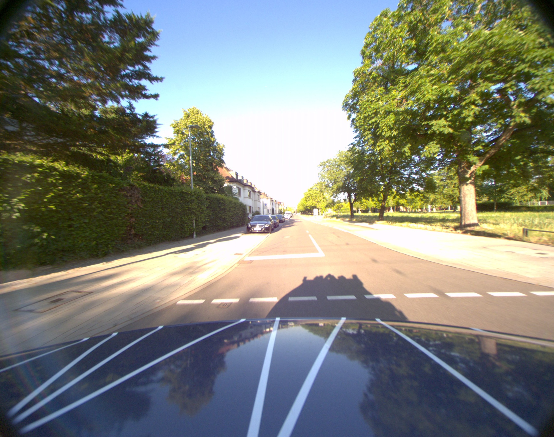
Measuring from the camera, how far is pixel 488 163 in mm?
9385

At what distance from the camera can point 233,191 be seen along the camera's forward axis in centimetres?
3156

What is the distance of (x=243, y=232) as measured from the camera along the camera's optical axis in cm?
1670

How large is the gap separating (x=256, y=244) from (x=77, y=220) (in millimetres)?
7313

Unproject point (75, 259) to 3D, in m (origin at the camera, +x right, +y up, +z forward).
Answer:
(-6.03, -1.14, 5.78)

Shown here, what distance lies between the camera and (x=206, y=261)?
7100mm

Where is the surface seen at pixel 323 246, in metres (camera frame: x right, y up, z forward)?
(2.15, -1.21, 9.15)

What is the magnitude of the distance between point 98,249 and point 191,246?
12.7 feet

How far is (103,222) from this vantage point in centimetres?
636

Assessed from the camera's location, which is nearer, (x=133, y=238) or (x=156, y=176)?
(x=133, y=238)

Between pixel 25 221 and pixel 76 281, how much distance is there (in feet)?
5.83

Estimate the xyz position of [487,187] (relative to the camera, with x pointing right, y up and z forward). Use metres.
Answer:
(36.37, 5.74, 33.83)

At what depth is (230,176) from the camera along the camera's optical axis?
105 feet

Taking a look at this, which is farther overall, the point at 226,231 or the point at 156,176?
the point at 226,231

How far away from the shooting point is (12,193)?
14.3ft

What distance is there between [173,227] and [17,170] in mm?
5938

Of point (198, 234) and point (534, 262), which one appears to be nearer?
point (534, 262)

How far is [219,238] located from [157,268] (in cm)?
707

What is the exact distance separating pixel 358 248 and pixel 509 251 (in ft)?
14.5

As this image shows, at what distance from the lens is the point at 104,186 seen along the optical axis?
6.38 m

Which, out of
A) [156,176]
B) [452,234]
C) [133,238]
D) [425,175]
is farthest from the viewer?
[425,175]

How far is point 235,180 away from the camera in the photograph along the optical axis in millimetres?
31107

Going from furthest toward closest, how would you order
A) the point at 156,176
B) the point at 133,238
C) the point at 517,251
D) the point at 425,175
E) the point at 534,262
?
the point at 425,175, the point at 156,176, the point at 133,238, the point at 517,251, the point at 534,262
